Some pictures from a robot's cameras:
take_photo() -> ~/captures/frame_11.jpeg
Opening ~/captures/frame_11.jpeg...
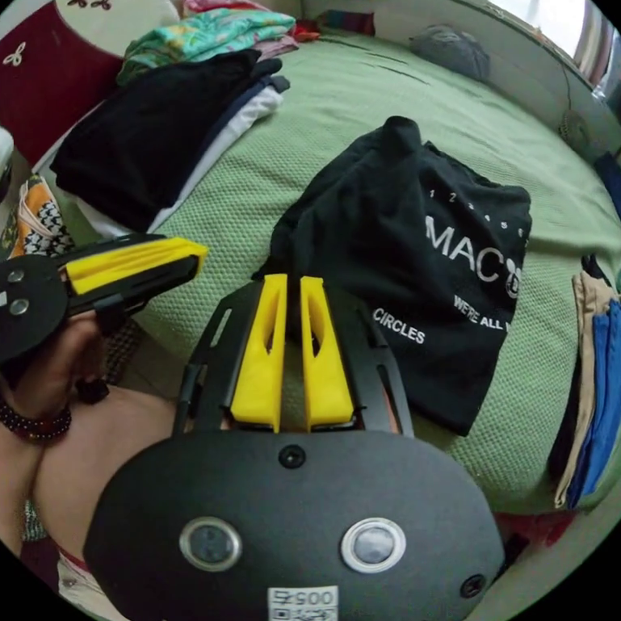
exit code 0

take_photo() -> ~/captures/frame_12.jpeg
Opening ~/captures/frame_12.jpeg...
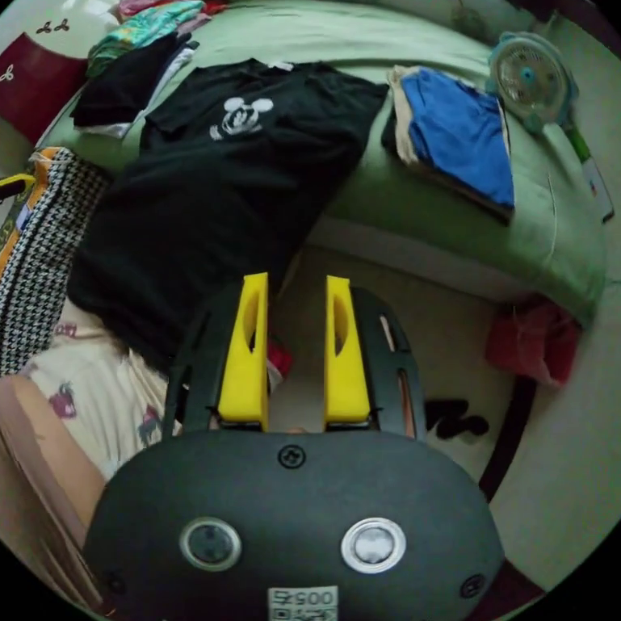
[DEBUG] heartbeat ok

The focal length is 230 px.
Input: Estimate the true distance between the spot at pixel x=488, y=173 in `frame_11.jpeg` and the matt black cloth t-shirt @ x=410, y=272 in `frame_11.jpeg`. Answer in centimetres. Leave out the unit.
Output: 31.3
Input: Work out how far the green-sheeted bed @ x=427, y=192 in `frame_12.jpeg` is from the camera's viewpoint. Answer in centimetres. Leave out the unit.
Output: 32.8
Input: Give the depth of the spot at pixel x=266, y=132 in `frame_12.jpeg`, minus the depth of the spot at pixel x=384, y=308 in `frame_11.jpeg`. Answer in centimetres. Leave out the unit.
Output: 9.2
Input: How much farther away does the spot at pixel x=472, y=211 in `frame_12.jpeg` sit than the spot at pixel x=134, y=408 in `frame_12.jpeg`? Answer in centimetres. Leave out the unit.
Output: 10.6
